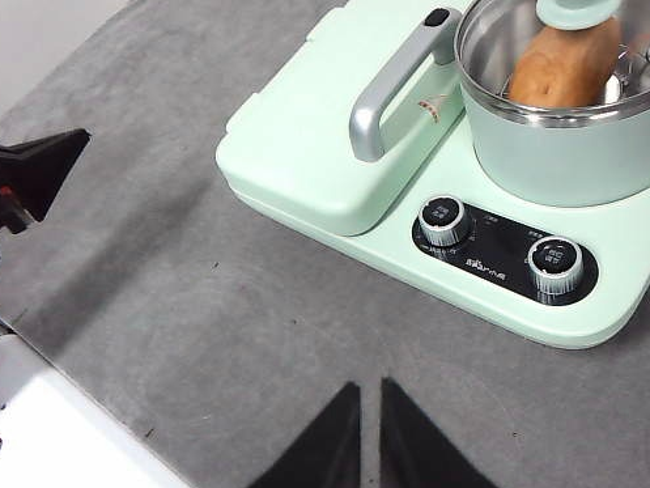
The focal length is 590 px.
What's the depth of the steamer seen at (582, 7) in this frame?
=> 13.5 in.
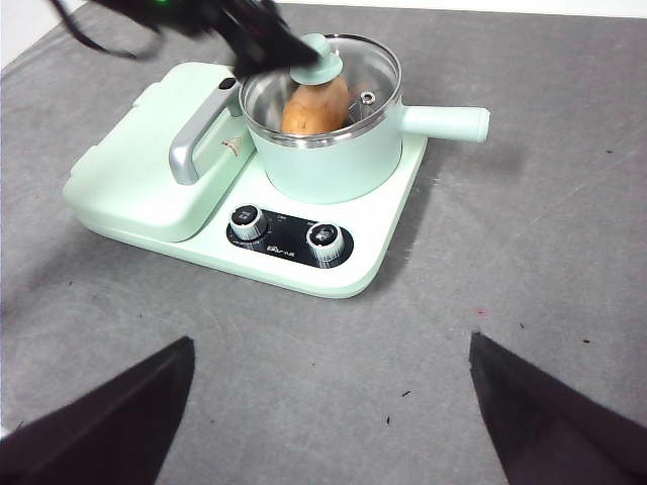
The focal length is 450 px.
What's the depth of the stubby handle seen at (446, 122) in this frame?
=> 16.7 in.
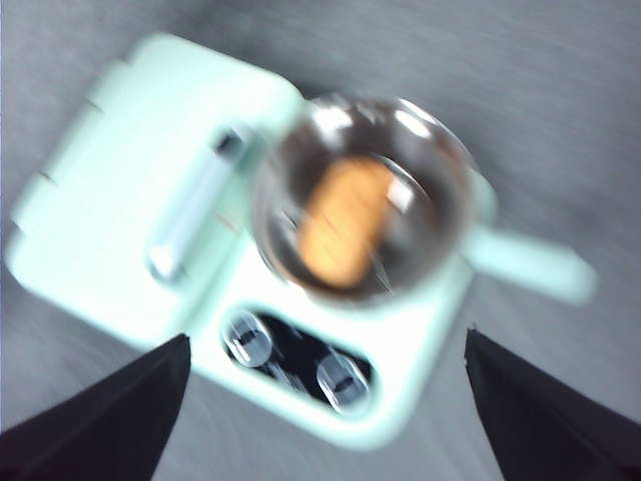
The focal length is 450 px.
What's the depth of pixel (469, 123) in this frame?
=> 18.1 in.
